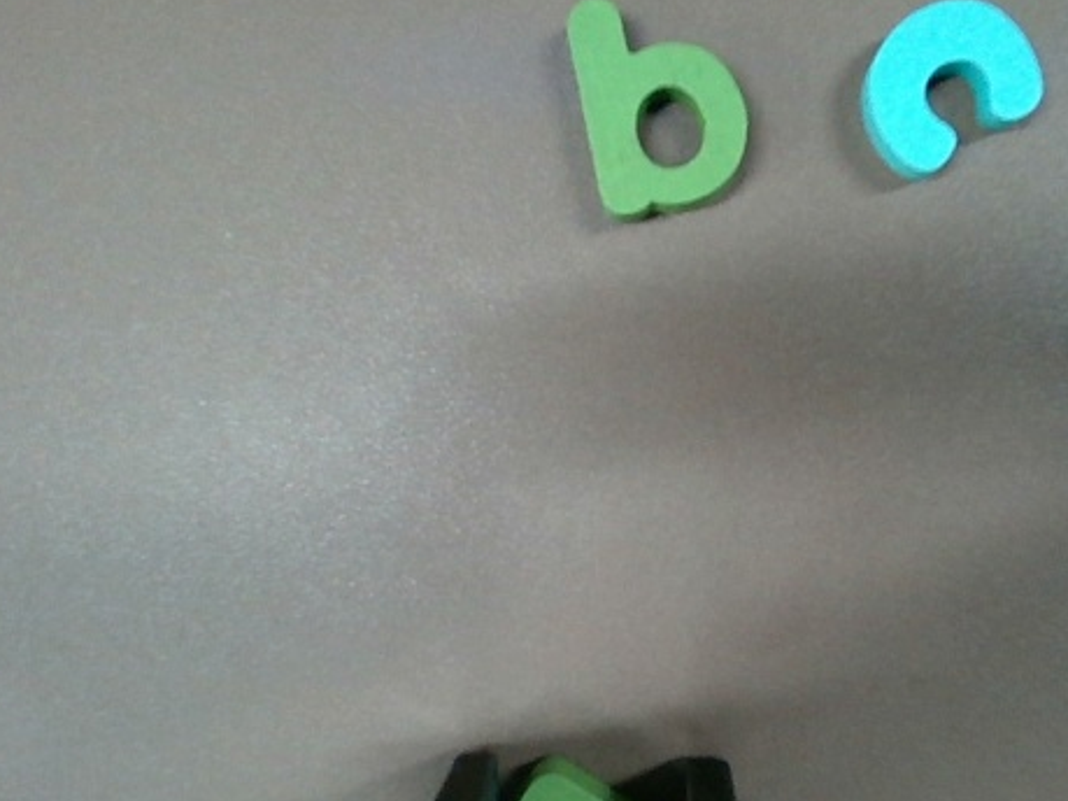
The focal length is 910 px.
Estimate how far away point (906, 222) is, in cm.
14.3
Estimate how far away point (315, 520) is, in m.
0.154
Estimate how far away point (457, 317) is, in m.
0.148
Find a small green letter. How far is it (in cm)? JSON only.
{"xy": [622, 82], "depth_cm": 13.6}
